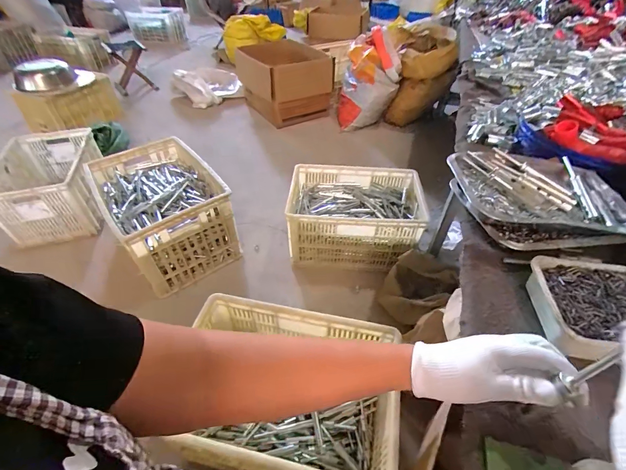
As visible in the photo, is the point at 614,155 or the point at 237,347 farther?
the point at 614,155

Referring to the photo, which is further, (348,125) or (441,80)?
(348,125)

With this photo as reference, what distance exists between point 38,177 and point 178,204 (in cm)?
78.5

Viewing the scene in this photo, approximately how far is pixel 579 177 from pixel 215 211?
3.029 feet

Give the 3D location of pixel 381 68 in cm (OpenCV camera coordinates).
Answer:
(36.6, -89.2, 168.5)

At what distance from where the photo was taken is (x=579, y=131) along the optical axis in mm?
581

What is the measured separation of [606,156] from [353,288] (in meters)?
0.744

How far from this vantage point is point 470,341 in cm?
31.2

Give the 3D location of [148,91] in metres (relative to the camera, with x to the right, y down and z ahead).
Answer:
(-1.226, -1.071, 2.354)

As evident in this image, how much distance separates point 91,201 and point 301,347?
1.243 metres

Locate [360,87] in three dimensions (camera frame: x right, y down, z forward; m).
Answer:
(0.269, -0.841, 1.794)

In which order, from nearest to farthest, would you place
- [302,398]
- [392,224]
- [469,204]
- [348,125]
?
[302,398]
[469,204]
[392,224]
[348,125]

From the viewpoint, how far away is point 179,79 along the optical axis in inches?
79.88

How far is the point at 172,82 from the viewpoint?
2.107 m

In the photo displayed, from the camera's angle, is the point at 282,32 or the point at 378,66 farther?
the point at 282,32

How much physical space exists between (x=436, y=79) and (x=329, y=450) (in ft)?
5.891

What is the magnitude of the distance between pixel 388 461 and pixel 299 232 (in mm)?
676

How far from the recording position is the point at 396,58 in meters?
1.749

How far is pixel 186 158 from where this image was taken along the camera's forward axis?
48.47 inches

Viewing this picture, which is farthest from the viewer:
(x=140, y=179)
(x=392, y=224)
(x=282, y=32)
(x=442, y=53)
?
(x=282, y=32)

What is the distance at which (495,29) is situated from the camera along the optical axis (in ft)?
4.486

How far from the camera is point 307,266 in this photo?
111.6 centimetres

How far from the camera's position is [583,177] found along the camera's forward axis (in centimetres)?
53.5
